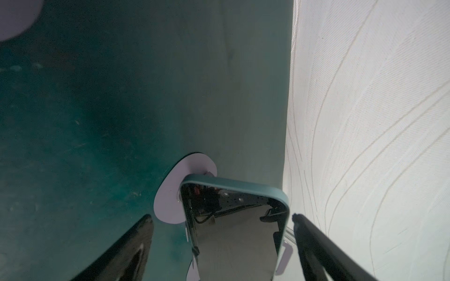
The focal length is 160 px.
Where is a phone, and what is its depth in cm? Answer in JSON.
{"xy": [236, 213], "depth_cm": 10.2}
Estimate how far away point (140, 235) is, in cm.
8.0
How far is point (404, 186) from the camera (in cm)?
28.3
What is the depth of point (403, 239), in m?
0.337
